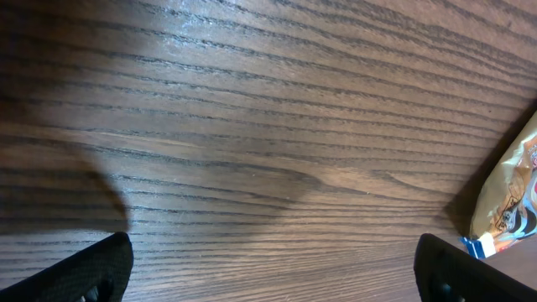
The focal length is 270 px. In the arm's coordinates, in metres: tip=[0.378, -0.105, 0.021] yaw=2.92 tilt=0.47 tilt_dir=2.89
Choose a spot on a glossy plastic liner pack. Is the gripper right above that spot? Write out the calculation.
Glossy plastic liner pack: at (504, 221)
Going straight down, the gripper lands at: (238, 202)
Gap right in the picture ≈ 0.214 m
Gap up in the picture ≈ -0.073 m
Picture right, in the arm's axes = (cos(yaw), sin(yaw)) = (cos(2.92), sin(2.92)) = (-0.976, 0.220)
Picture up, in the arm's axes = (-sin(yaw), cos(yaw)) = (-0.220, -0.976)
Move = gap right × picture right + gap up × picture up = 0.214 × (-0.976, 0.220) + (-0.073) × (-0.220, -0.976) = (-0.193, 0.118) m
Goal = tip + move = (0.378, -0.105) + (-0.193, 0.118) = (0.185, 0.013) m
Distance to move = √((-0.193)² + 0.118²) = 0.226 m
Lined up (within 0.02 m)? 0.226 ≥ 0.02, so no
